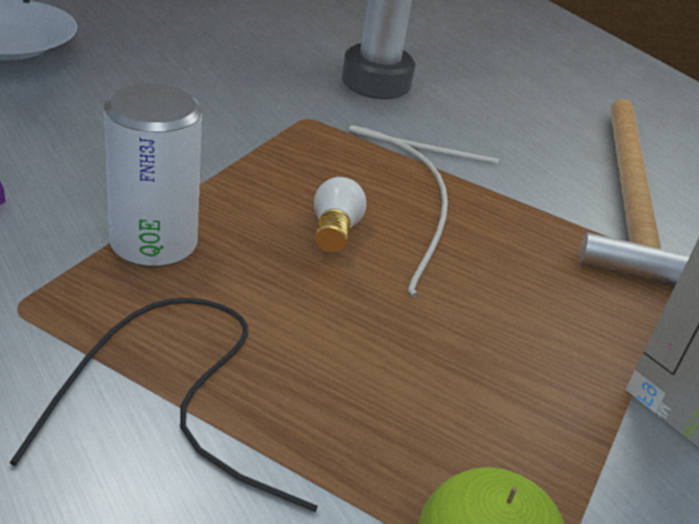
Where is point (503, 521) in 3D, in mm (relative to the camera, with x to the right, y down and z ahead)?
(74, 124, 398)

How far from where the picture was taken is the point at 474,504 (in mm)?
405

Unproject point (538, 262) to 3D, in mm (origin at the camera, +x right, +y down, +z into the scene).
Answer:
(159, 0, 700)

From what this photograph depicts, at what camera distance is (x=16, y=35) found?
2.951ft

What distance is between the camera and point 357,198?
2.211ft

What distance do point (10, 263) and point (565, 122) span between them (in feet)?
1.98

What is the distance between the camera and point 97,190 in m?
0.70

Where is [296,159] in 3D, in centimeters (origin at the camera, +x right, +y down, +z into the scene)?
(-4.9, -9.6, 78.0)

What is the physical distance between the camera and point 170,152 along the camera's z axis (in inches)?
22.26

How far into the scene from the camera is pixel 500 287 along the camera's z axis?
26.17 inches

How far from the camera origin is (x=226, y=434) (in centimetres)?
50.8

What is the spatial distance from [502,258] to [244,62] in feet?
1.34

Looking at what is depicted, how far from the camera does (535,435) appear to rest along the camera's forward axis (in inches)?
21.35

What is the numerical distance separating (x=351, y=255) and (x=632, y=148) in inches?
13.72

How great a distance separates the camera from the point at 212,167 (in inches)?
29.49
